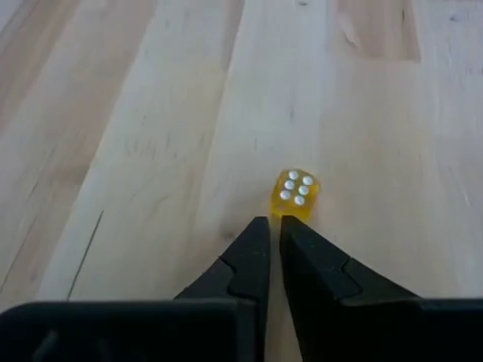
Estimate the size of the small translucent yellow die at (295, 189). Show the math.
Actual size ≈ 1.6 cm
Opposite edges: (288, 214), (302, 170)
Size in pixels = sqrt((302 - 288)^2 + (214 - 170)^2) = 46 px
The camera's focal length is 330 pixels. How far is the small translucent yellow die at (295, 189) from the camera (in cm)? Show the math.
Distance = focal length * actual size / size in pixels = 330 * 1.6 / 46 = 11.5 cm
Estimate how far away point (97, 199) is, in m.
0.116
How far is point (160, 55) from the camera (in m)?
0.152
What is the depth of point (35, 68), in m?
0.151
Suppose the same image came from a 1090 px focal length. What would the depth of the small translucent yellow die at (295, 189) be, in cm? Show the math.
Distance = focal length * actual size / size in pixels = 1090 * 1.6 / 46 = 37.9 cm
